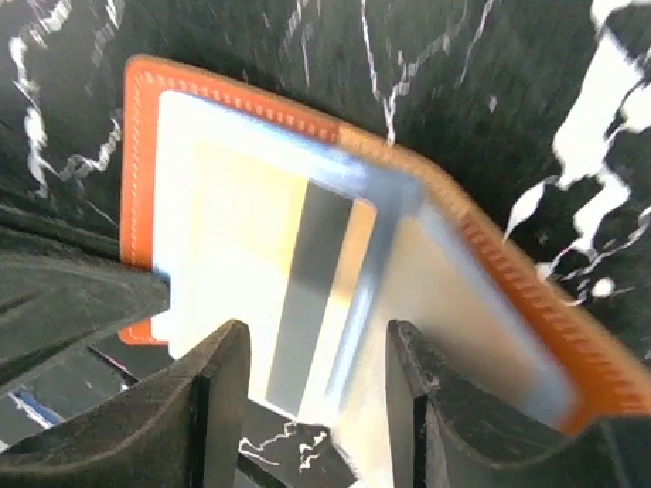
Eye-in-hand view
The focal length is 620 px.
Query: Quick check: how far is the spot at pixel x=381, y=116 from the spot at pixel x=220, y=132? Report lengths in meters.
Result: 0.041
Query: What's the range from the camera to the spot at pixel x=381, y=116? Report lengths in meters.
Result: 0.152
Query: Estimate how far from the lens the spot at pixel x=203, y=437 is. Report lengths in meters.
Result: 0.099
Query: distance from the spot at pixel x=203, y=437 to the spot at pixel x=605, y=405? Report lengths in meters.
Result: 0.068
Query: Does the spot at pixel x=220, y=132 sit beyond the 0.3 m mark from the camera? Yes or no?
Result: No
